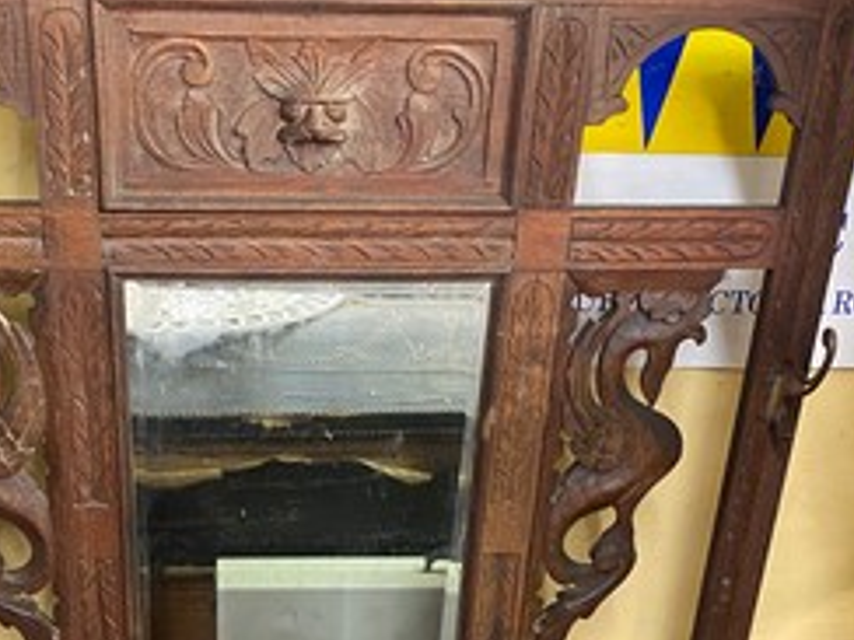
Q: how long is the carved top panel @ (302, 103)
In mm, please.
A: 368 mm, roughly.
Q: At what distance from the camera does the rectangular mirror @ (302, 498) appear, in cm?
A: The camera is 187.0 cm from the rectangular mirror @ (302, 498).
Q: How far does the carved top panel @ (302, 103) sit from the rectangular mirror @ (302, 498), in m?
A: Straight line: 0.424 m.
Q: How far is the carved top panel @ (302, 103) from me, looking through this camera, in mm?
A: Estimated at 1627 mm.
